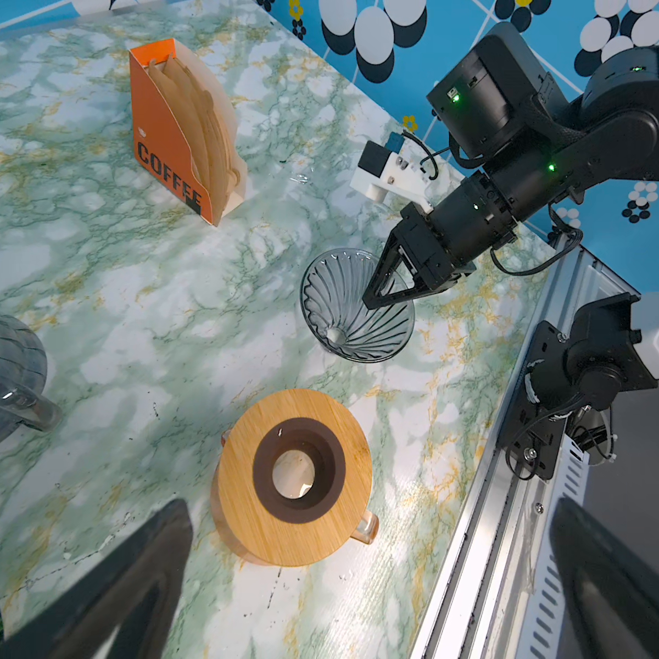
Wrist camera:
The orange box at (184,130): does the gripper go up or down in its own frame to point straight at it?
For pointing at the orange box at (184,130), the required vertical shift in gripper coordinates is up.
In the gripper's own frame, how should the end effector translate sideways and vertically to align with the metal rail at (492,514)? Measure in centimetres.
To line the gripper up with the metal rail at (492,514) in its own frame, it should move 13 centimeters right and 26 centimeters down.
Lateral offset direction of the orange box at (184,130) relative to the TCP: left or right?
In this image, the orange box at (184,130) sits on the gripper's left.
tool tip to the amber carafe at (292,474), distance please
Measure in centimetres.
Distance from the claw tips to the amber carafe at (292,474) is estimated at 17 centimeters.
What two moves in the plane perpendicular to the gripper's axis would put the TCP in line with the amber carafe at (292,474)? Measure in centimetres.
To line the gripper up with the amber carafe at (292,474) in its own frame, it should move 5 centimeters left and 12 centimeters down.
